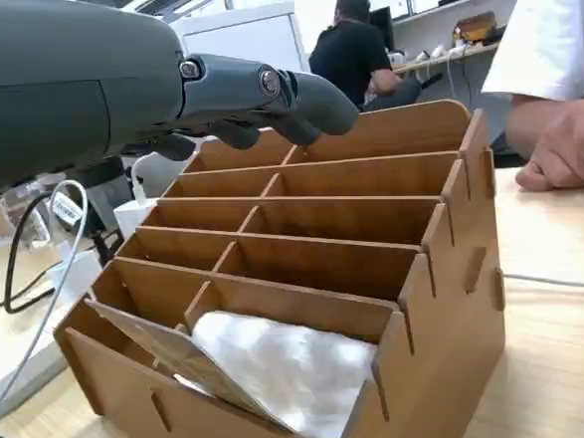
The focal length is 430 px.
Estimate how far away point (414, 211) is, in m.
0.183
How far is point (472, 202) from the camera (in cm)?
19.0
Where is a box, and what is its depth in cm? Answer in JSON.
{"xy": [345, 248], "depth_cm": 18.5}
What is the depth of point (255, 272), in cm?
23.4
